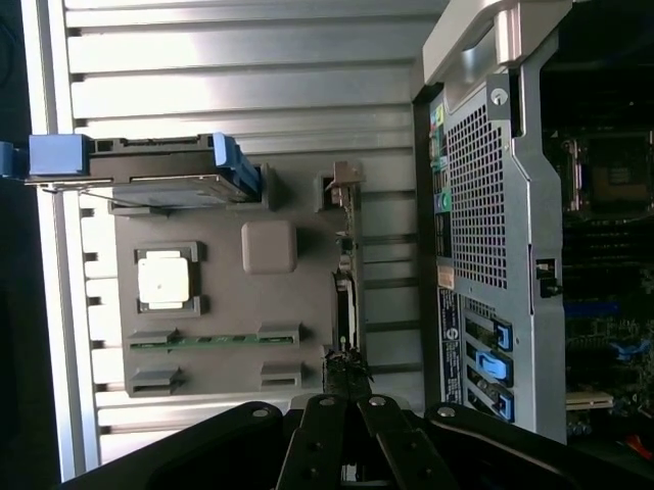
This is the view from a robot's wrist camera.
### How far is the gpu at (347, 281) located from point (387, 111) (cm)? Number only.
16.9

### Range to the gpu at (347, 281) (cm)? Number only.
28.7

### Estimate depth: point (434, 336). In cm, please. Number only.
35.6

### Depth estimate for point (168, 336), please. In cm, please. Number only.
33.6

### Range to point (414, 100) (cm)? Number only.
34.2

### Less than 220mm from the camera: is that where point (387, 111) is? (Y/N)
N

